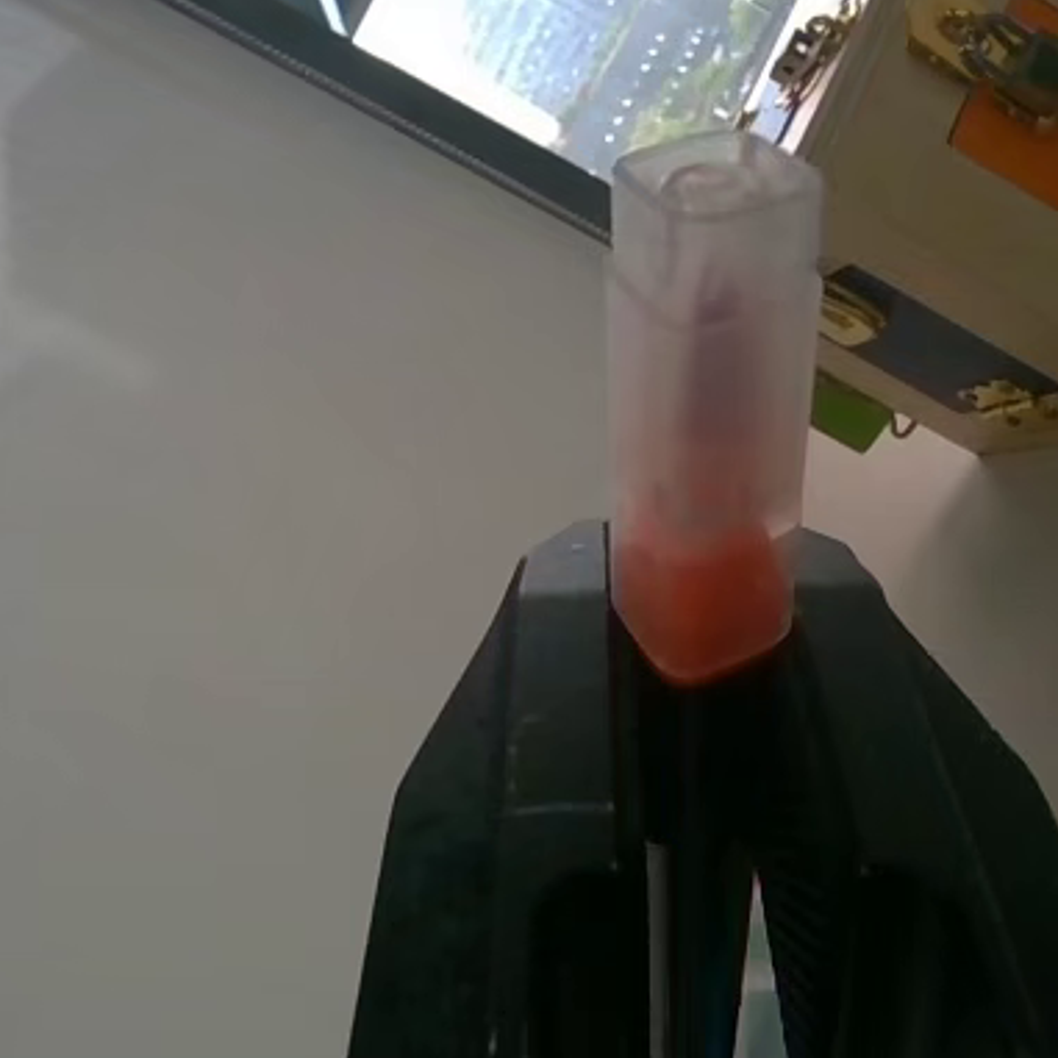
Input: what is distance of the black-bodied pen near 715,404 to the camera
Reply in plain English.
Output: The black-bodied pen near 715,404 has a depth from the camera of 0.064 metres.
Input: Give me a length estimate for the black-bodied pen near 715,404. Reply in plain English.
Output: Along its longest axis, the black-bodied pen near 715,404 measures 0.034 metres.
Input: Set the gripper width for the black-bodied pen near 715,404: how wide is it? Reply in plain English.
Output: For the black-bodied pen near 715,404, the width is 0.012 metres.
